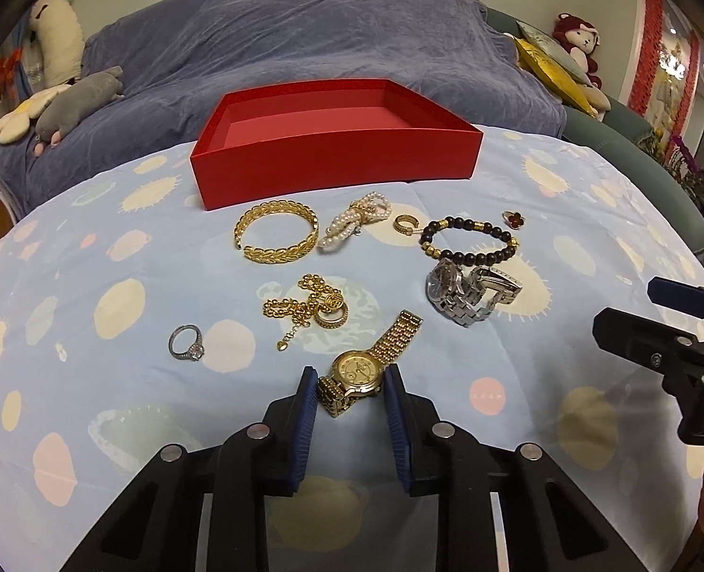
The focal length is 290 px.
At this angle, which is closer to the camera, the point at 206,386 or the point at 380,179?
the point at 206,386

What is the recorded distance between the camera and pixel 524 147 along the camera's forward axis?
36.3cm

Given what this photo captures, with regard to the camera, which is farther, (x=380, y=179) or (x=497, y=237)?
(x=380, y=179)

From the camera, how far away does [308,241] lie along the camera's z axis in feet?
0.581

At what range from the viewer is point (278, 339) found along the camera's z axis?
0.139 metres

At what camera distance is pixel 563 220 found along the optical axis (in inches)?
9.13

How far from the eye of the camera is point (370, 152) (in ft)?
0.697

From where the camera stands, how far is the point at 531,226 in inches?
8.57

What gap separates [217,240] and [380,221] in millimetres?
115

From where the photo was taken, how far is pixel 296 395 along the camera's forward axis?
0.316 ft

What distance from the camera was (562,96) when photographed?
90.9 cm

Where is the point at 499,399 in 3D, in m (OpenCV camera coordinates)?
(0.071, 0.054, 0.121)

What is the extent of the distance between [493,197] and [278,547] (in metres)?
0.291

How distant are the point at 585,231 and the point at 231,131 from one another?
436mm

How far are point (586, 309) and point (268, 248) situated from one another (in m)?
0.225

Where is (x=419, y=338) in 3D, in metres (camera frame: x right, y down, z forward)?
(0.034, 0.026, 0.143)

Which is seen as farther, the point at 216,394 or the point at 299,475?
the point at 216,394

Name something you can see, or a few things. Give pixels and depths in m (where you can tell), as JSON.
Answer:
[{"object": "pearl bracelet", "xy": [356, 219]}, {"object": "blue-grey cover", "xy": [304, 41]}, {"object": "empty red box", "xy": [332, 174], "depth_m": 0.219}, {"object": "gold chain", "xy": [309, 307]}, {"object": "silver watch", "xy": [470, 293], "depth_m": 0.157}, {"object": "gold bangle", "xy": [276, 238]}]
